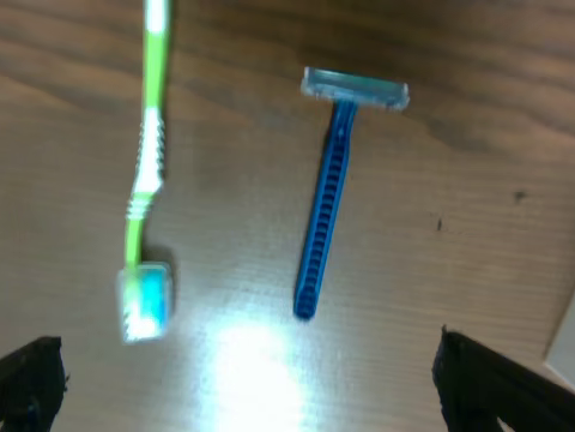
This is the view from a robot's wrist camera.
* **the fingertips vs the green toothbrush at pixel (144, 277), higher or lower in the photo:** lower
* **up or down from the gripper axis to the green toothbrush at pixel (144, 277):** down
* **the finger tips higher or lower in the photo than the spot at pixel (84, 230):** lower
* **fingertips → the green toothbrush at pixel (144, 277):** 9.9 centimetres
